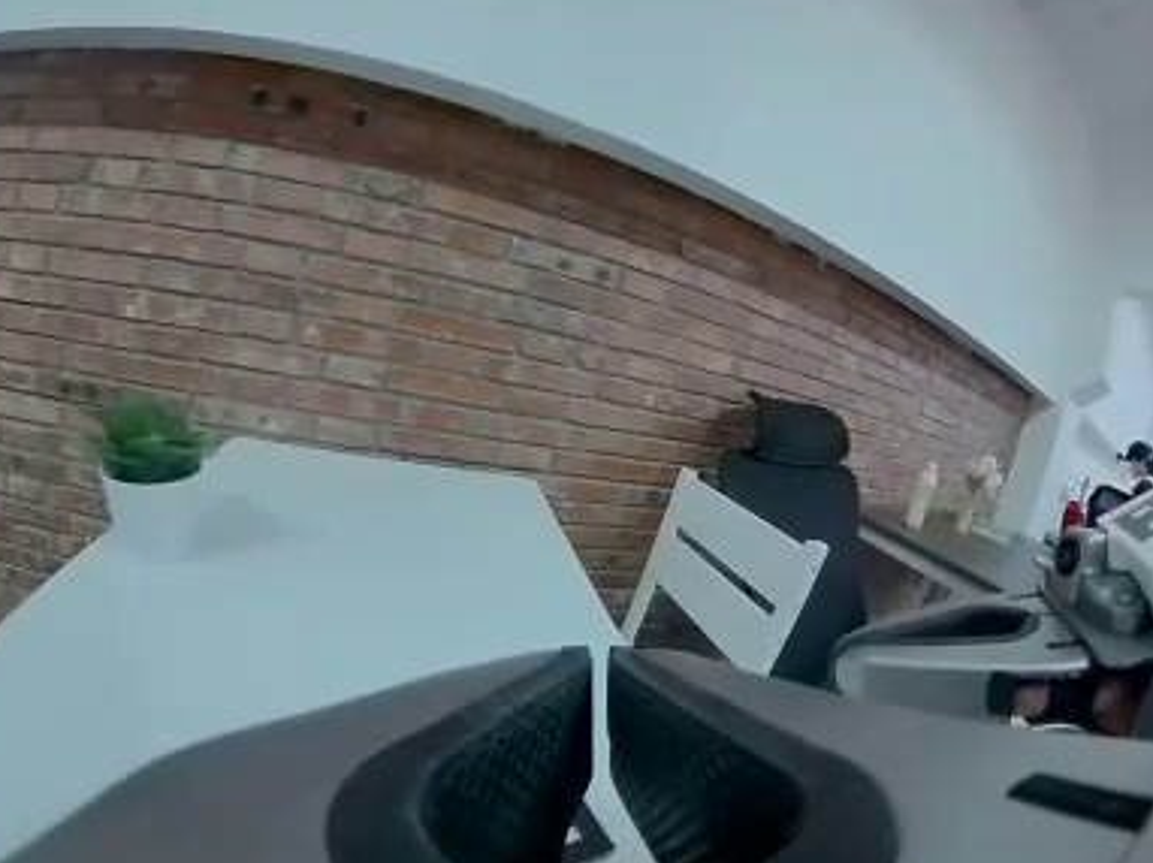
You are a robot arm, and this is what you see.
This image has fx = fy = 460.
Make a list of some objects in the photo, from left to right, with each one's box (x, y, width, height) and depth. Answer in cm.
white wooden chair: [622, 468, 205, 205], 77.7 cm
black office chair: [718, 392, 148, 296], 101.1 cm

